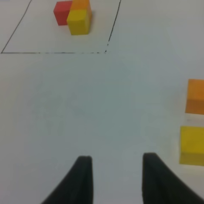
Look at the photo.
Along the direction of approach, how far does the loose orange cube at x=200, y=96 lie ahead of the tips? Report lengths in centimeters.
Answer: 26.5 cm
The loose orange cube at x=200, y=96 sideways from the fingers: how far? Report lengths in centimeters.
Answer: 14.2 cm to the right
